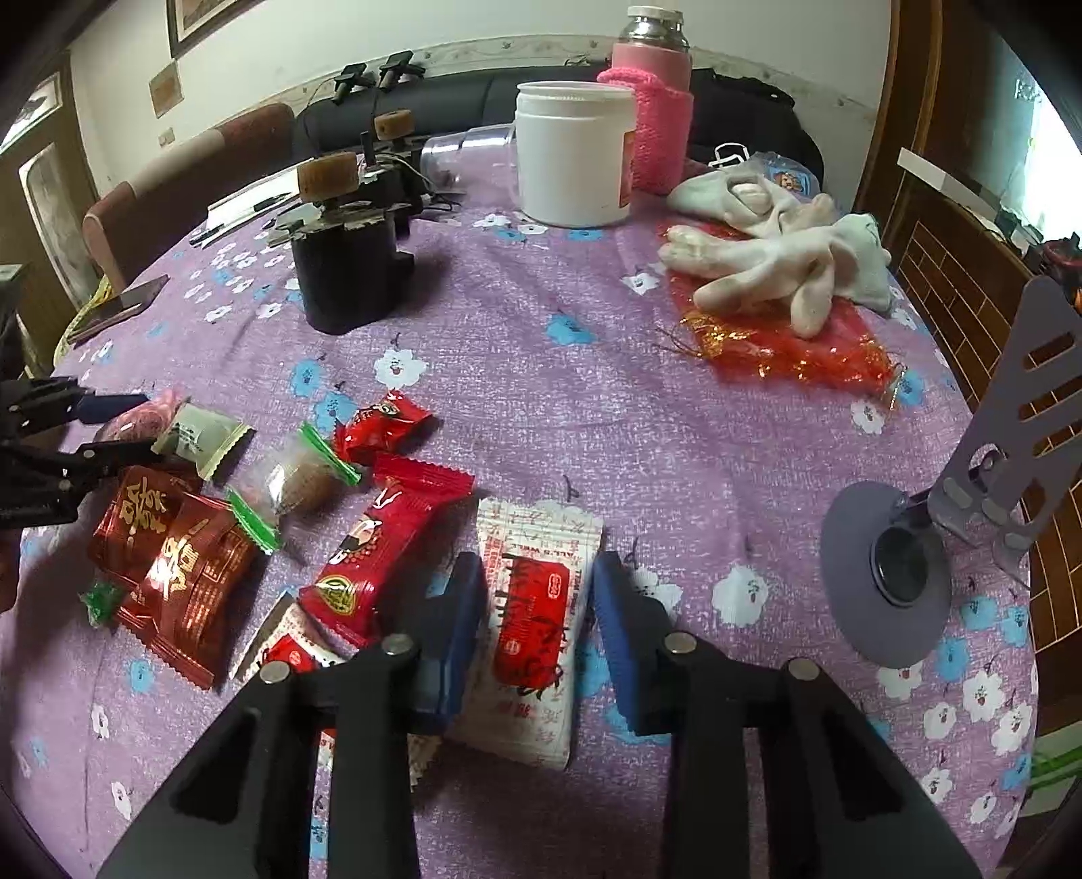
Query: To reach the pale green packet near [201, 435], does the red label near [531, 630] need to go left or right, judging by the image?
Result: left
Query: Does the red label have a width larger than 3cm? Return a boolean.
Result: false
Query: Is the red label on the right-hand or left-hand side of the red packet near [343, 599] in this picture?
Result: right
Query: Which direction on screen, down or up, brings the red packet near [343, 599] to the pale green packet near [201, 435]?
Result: up
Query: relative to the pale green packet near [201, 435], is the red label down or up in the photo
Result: down
